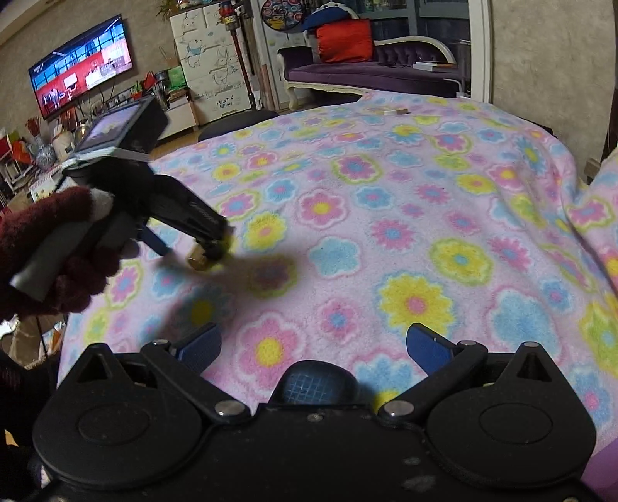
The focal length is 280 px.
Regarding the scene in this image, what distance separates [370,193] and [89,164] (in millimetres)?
289

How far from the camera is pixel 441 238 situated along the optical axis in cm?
25.2

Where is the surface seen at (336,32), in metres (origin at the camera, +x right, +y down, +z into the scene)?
(0.148, -1.657, 1.670)

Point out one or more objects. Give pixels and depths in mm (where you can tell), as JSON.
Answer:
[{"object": "purple sofa", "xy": [367, 73], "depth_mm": 1320}, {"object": "flowered pink blanket", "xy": [386, 232], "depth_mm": 274}, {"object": "tube", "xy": [199, 262], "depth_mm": 289}, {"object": "dark red fuzzy sleeve", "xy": [19, 230]}, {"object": "lit TV", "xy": [81, 66]}]

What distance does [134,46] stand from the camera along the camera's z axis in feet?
6.038

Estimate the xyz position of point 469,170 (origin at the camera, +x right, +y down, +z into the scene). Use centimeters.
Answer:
(21.1, -11.8, 34.6)

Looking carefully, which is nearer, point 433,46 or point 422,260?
point 422,260

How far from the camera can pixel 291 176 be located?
0.383m

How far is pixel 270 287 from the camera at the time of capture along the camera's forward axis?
0.824ft

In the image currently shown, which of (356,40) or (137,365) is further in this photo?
(356,40)

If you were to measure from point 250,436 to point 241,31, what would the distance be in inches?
109.66

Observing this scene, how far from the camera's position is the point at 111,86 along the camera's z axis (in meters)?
1.995

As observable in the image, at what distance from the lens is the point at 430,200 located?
301mm

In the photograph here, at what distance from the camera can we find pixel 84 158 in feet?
0.527

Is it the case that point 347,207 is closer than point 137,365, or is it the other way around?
point 137,365

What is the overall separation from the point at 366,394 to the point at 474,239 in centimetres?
17.4

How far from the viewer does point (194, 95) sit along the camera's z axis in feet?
7.349

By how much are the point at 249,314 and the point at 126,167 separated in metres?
0.153
